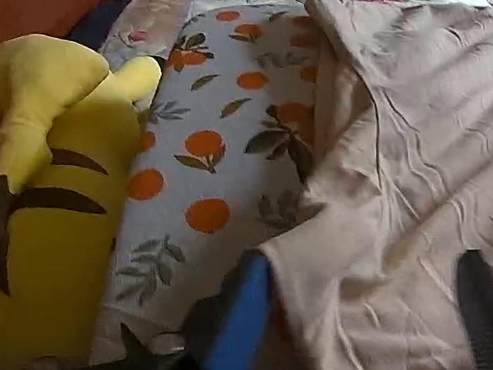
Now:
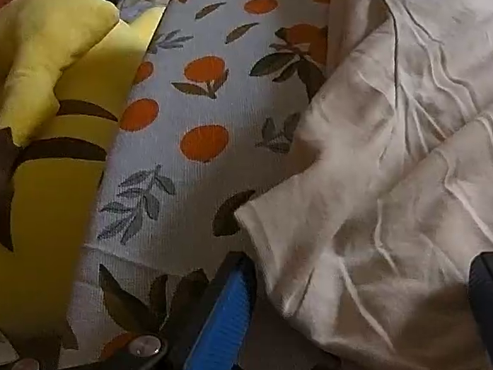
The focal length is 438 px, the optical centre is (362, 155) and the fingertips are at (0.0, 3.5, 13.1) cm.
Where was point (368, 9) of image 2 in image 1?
[352, 95]
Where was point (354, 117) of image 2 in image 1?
[343, 197]
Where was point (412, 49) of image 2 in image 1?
[391, 137]
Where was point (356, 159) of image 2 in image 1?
[344, 233]
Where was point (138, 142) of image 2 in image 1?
[146, 211]
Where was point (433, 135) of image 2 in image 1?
[409, 216]
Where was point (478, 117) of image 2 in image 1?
[449, 200]
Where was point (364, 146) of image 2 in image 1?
[351, 222]
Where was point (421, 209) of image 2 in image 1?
[399, 279]
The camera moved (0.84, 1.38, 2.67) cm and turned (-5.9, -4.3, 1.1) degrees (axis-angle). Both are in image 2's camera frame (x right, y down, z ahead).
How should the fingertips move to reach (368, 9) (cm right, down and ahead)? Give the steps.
Same point in image 1: (352, 95)
Lens distortion: too large to triangulate
Estimated depth ~ 21.0 cm
Right of the camera ~ 0.3 cm
Down from the camera ~ -7.3 cm
From the fingertips = (right, down, depth) - fingertips = (0.3, -7.3, 21.0) - (0.0, 3.5, 13.1) = (0.3, -10.8, 7.9) cm
Is that point where the fingertips would close? no
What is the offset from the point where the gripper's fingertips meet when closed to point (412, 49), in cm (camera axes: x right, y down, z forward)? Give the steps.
Same point in image 1: (391, 137)
Lens distortion: too large to triangulate
Estimated depth ~ 18.4 cm
Right of the camera = (x - centre x) * depth / focal length = (412 - 362) * 18.4 / 438 = 2.1 cm
Down from the camera = (y - centre y) * depth / focal length = (49 - 155) * 18.4 / 438 = -4.5 cm
From the fingertips = (right, down, depth) - fingertips = (2.1, -4.5, 18.4) - (0.0, 3.5, 13.1) = (2.1, -8.0, 5.3) cm
Is that point where the fingertips would close? no
